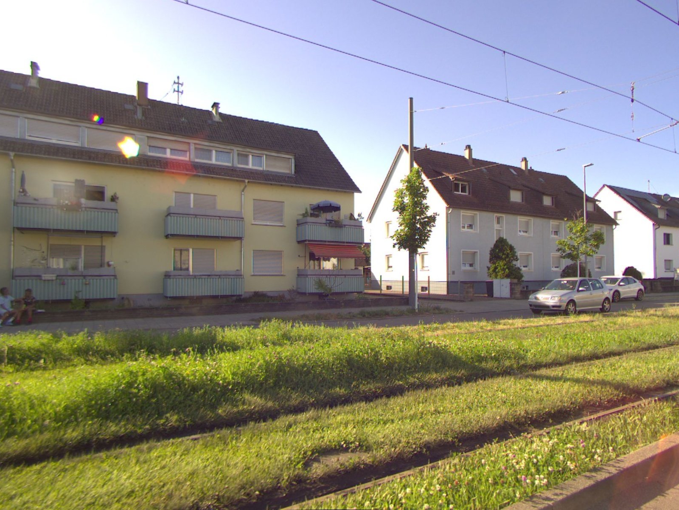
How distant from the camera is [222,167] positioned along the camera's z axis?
2236cm

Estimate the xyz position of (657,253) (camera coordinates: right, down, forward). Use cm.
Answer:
(3525, -18, 4624)

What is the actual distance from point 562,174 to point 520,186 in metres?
13.8

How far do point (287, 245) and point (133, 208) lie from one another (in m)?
8.23

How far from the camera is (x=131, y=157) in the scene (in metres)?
20.0

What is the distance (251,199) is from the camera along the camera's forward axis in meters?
23.3

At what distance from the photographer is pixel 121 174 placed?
19.9m

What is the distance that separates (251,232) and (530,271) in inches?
959

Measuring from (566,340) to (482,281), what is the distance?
25.8 meters

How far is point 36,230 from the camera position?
18.2 m

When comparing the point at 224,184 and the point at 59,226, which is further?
the point at 224,184

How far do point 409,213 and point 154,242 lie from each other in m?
12.5

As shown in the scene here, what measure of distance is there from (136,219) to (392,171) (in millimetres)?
21970

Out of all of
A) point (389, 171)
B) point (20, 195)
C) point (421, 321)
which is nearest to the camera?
point (421, 321)

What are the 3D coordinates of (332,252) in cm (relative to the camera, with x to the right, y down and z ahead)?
(-40, -14, 2349)

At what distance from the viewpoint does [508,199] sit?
3493 cm

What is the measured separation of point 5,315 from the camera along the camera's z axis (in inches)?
509

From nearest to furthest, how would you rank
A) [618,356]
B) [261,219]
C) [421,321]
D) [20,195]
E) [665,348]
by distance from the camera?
[618,356]
[665,348]
[421,321]
[20,195]
[261,219]

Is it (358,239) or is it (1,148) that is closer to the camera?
(1,148)

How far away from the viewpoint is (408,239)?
17403 millimetres

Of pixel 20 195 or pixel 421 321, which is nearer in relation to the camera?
pixel 421 321

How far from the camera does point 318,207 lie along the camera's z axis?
81.9 feet

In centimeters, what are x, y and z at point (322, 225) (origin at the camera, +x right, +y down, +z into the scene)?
(-96, -163, 2394)
